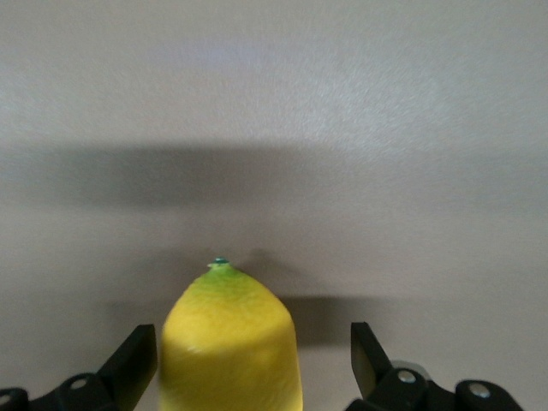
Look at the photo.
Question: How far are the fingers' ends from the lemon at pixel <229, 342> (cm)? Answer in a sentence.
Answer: The lemon at pixel <229, 342> is located 4.6 centimeters from the end effector's fingertips.

